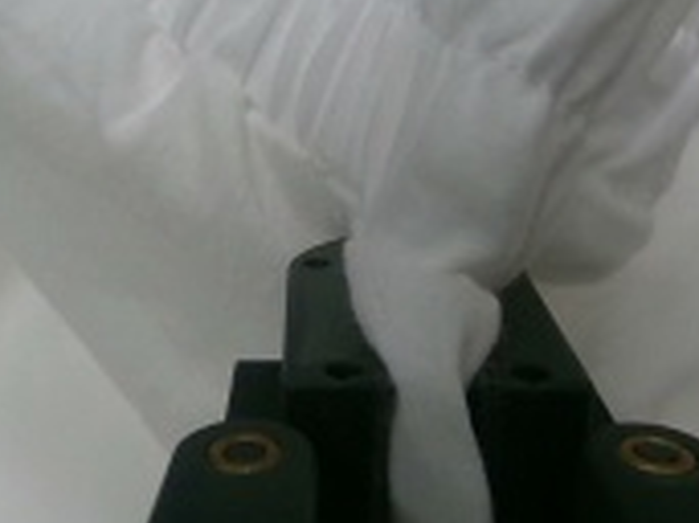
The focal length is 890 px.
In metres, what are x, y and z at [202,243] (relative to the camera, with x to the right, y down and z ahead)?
(-0.021, -0.003, 0.123)

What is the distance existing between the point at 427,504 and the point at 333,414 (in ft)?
0.041

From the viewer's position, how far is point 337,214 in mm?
117

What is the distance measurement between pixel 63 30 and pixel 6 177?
28 millimetres

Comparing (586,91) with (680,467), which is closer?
(680,467)

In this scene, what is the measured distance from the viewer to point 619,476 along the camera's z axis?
70 mm

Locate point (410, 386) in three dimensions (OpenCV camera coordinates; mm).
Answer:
(5, 11, 81)

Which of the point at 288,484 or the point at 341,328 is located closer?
the point at 288,484

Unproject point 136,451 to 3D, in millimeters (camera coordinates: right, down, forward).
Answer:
(-50, 45, 205)

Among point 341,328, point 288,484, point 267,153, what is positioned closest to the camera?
point 288,484

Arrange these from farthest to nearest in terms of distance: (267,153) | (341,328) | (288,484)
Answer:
(267,153) → (341,328) → (288,484)

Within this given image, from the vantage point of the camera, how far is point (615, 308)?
21.3 centimetres

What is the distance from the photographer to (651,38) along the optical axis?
9.9 centimetres

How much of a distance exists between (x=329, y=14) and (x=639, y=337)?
12.4 cm

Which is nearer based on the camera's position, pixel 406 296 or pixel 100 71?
pixel 406 296

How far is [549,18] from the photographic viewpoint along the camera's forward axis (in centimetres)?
9.2

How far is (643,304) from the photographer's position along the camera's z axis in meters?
0.213

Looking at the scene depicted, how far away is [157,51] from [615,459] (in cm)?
8.7

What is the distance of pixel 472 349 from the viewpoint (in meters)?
0.085

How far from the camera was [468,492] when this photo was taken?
79 millimetres

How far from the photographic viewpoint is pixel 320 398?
0.253 feet

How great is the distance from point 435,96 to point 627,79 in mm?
23
